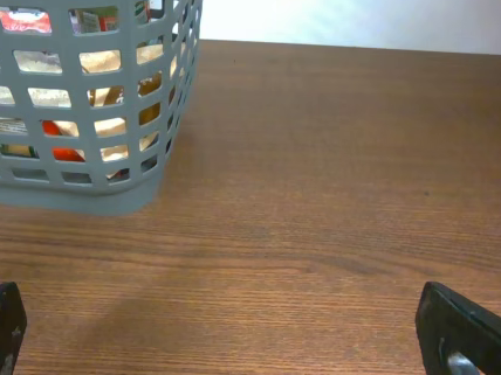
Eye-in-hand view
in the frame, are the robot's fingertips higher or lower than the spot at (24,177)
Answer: The robot's fingertips are lower in the frame.
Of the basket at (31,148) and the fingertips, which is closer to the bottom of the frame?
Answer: The fingertips are nearer the bottom of the frame than the basket at (31,148).
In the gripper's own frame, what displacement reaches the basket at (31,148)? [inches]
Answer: It's 5.4 in to the left, 1.2 in down and 6.9 in forward in the gripper's frame.
